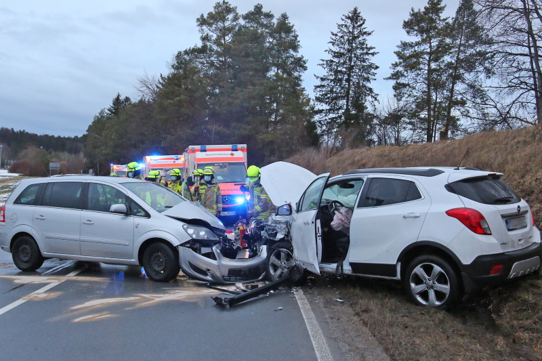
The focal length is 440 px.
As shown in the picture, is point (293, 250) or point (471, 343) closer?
point (471, 343)

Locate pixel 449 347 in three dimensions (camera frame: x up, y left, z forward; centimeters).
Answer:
(-158, -169, 414)

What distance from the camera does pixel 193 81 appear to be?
41.6 meters

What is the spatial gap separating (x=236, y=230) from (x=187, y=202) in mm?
1919

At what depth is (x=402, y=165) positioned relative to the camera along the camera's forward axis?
18.3 metres

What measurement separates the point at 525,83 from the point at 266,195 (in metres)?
9.01

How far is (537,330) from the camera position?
4.35m

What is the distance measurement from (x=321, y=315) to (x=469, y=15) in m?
12.5

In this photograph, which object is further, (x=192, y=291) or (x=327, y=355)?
(x=192, y=291)

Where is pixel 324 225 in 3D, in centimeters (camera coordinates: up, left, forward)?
(-68, -80, 661)

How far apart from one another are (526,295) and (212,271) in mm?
4209

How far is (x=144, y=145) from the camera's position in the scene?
5819cm

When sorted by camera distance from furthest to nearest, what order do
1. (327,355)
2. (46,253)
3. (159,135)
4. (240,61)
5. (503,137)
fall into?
(159,135) > (240,61) > (503,137) > (46,253) > (327,355)

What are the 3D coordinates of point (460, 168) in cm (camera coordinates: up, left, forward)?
(16, -253, 585)

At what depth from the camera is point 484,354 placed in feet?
12.9

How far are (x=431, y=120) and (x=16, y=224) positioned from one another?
27711mm

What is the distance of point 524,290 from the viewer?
16.6 ft

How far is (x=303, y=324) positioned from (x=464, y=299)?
2.15m

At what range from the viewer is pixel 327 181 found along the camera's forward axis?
6355 mm

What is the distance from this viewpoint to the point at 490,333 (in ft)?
14.9

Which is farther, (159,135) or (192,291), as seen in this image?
(159,135)

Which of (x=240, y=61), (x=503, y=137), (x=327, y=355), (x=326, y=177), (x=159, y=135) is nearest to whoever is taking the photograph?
(x=327, y=355)

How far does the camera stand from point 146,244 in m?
7.13
